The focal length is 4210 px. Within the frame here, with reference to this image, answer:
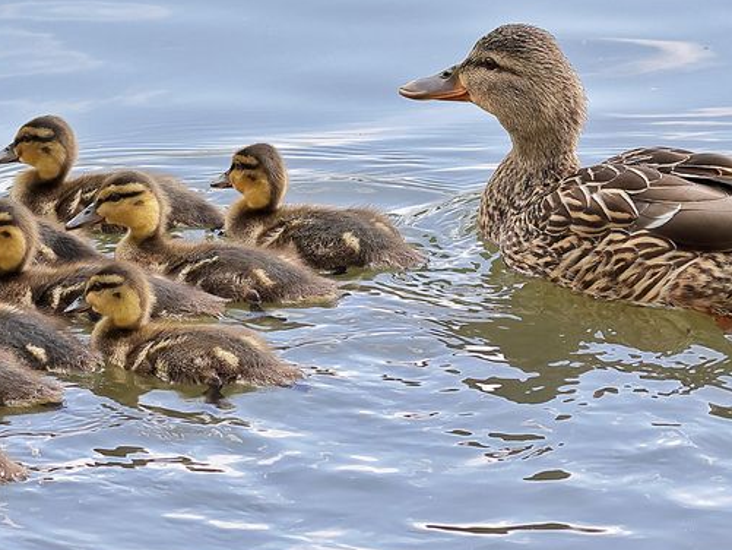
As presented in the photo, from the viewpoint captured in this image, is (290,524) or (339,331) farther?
(339,331)

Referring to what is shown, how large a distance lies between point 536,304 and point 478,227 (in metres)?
1.31

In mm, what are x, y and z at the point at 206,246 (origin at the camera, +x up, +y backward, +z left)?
(92, -13624, 515)

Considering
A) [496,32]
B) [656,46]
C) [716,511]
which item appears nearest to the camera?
[716,511]

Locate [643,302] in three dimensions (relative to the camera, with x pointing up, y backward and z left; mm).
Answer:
(-86, -13357, -878)

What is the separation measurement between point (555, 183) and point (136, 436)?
3258 mm

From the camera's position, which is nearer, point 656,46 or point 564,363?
point 564,363

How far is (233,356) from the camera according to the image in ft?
38.6

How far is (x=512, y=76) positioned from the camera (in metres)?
14.5

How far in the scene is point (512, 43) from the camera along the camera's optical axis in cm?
1448

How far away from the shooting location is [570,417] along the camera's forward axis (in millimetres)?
11319

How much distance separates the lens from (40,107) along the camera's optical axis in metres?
16.4

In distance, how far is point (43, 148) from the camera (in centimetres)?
1495

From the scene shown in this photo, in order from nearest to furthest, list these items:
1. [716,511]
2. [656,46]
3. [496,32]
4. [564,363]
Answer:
1. [716,511]
2. [564,363]
3. [496,32]
4. [656,46]

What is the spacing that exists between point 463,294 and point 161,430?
2.45 meters

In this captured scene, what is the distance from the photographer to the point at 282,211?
14.3m

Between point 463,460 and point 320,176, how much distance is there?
4644 mm

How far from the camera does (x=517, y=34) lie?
47.5 ft

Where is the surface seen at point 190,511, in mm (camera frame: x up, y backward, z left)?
(-576, -10277, 428)

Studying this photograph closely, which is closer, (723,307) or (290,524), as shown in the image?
(290,524)

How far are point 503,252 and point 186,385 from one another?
2531mm

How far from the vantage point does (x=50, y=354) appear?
12373 mm

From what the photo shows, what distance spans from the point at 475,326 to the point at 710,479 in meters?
2.54
